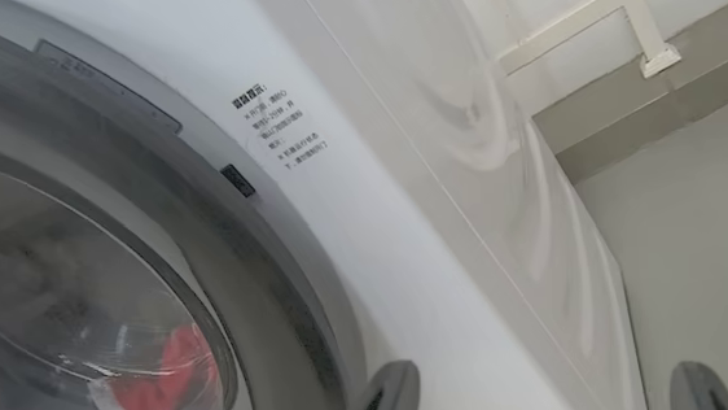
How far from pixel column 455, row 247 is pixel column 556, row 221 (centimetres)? Roughly 27 centimetres
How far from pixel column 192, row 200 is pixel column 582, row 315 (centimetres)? Roughly 37 centimetres
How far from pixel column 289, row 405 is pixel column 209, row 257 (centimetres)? Roughly 12 centimetres
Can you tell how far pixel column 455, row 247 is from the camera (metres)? Roughly 0.41 metres
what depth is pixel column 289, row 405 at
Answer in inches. Roughly 17 inches
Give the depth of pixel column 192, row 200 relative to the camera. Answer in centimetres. Roughly 37 centimetres
